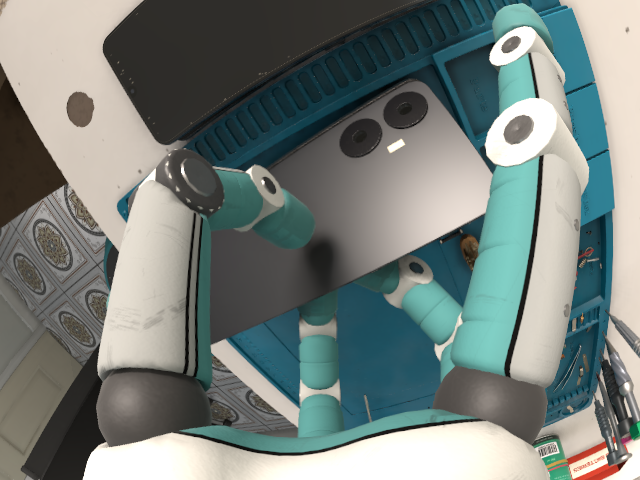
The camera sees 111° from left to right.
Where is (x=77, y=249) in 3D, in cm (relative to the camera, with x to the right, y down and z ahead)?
(-110.8, 4.3, 122.9)

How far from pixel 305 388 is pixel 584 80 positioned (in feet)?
0.68

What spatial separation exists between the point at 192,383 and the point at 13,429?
7.811 feet

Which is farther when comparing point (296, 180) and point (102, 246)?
point (102, 246)

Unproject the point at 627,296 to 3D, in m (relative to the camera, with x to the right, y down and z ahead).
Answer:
(0.268, 0.049, 0.197)

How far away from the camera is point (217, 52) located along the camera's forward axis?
132mm

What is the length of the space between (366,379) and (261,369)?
90 millimetres

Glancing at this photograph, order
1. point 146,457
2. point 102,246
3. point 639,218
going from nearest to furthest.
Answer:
point 146,457, point 639,218, point 102,246

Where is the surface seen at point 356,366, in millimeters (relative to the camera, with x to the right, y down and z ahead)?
(30, 102, 253)

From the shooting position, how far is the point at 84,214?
1.12 meters

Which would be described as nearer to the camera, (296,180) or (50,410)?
(296,180)

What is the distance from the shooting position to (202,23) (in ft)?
0.41

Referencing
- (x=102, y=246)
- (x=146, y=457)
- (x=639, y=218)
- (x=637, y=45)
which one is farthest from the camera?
(x=102, y=246)

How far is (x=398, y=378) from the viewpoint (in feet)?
0.84

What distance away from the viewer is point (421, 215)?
0.377 ft

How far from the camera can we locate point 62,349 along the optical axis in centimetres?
170.4

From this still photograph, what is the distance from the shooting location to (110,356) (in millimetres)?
40

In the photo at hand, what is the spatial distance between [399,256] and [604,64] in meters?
0.17

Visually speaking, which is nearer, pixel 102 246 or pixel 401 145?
pixel 401 145

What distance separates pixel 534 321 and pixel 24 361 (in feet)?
8.09

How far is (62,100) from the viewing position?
0.531 feet

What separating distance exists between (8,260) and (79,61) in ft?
6.99

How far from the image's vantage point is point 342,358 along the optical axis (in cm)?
24.9
